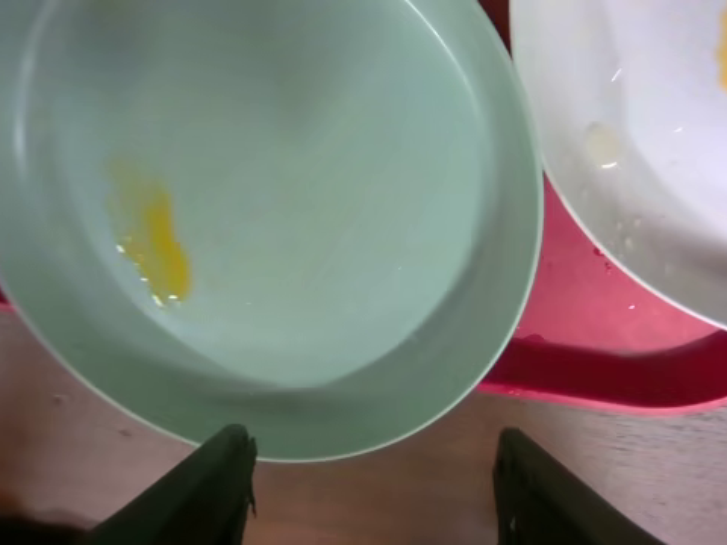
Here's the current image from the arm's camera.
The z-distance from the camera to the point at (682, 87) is 12.7 cm.
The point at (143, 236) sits 18.6 cm from the camera.
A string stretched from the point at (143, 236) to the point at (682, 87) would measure 18.1 cm.
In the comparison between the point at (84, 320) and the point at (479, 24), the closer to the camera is the point at (479, 24).
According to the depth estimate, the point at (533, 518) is 7.2 cm from the camera.
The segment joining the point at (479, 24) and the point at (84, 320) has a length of 17.5 cm.
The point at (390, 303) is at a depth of 17.6 cm.
